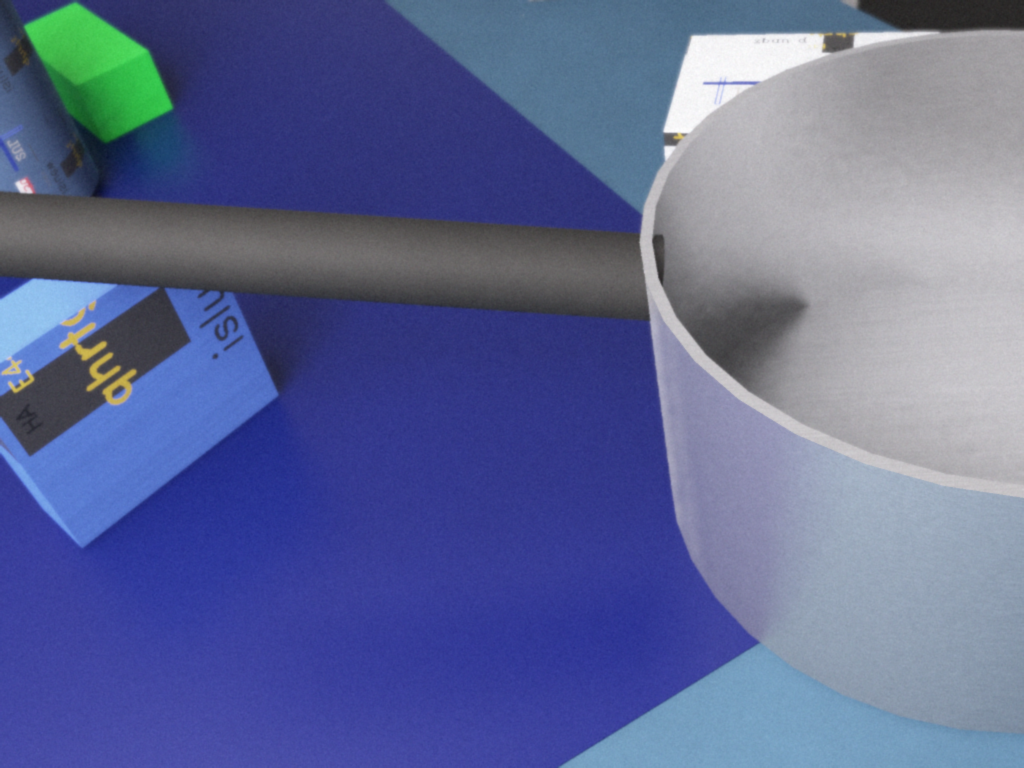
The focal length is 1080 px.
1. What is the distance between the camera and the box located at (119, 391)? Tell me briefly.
Around 13.3 inches.
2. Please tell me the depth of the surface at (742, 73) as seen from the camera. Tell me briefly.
14.9 inches from the camera.
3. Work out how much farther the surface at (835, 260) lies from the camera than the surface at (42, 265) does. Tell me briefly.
Depth difference is 3.6 inches.
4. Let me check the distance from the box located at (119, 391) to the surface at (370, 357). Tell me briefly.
Estimated: 3.6 inches.
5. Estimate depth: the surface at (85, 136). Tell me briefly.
It's roughly 21.5 inches from the lens.
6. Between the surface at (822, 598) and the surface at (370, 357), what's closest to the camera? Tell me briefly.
The surface at (822, 598), by the look of it.
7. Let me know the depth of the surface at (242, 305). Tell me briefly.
Looks like 16.9 inches.
